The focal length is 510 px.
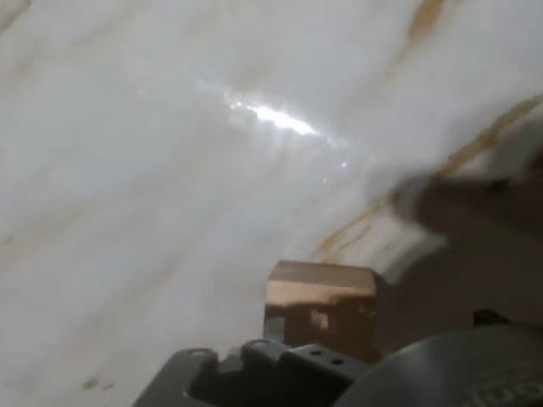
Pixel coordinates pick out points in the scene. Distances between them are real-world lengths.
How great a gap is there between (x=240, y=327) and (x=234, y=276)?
29 mm

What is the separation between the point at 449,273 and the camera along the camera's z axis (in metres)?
0.27

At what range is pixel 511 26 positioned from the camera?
0.25m

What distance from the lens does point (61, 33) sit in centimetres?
28.4

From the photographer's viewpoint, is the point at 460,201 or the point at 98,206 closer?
the point at 460,201

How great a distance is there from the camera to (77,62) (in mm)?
284

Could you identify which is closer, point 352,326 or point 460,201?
point 352,326

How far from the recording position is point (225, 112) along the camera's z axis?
276mm

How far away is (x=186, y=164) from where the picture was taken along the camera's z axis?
28.2cm

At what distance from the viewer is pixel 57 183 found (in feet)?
0.96

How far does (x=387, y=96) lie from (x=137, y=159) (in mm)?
139

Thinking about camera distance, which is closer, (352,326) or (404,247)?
(352,326)

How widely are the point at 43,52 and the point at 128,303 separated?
14.6 centimetres

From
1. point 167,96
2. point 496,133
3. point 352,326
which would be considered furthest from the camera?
point 167,96

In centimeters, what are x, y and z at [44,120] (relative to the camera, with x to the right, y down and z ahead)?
(-12.6, -4.6, 29.0)

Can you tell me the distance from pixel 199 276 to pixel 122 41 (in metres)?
0.13

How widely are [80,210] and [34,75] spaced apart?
7.8 cm

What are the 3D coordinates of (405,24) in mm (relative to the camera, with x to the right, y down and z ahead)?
(68, -91, 260)

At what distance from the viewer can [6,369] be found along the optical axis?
30.5 cm

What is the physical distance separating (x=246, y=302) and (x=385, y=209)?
0.09 m

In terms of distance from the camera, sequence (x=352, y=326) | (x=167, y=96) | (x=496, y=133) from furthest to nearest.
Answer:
(x=167, y=96) > (x=496, y=133) > (x=352, y=326)

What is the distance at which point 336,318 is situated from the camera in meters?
0.23

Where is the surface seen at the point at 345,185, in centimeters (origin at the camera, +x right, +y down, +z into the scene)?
(4.0, -0.9, 27.2)
